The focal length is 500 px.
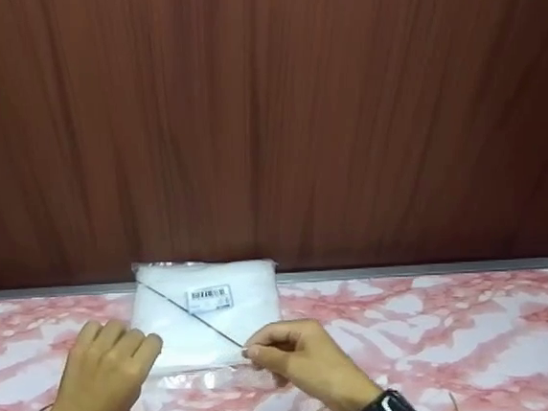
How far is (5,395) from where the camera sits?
646mm

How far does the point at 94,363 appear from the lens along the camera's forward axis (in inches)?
18.24

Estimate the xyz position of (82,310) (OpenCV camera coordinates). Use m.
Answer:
(-0.315, 0.172, 0.784)

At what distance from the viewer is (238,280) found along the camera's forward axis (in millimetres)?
803

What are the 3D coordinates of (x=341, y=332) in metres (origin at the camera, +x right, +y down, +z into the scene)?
(0.099, 0.192, 0.778)

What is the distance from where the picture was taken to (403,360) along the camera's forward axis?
2.450 ft

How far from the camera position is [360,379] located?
19.51 inches

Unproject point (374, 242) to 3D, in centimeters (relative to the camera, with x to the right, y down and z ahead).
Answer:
(16.5, 6.4, 89.5)

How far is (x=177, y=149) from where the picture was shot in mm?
735

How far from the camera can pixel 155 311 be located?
29.63 inches

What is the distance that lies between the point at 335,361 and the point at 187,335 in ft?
0.94

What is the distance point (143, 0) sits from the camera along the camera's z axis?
60.7cm

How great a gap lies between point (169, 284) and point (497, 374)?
18.91 inches

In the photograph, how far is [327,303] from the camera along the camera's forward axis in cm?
82.9
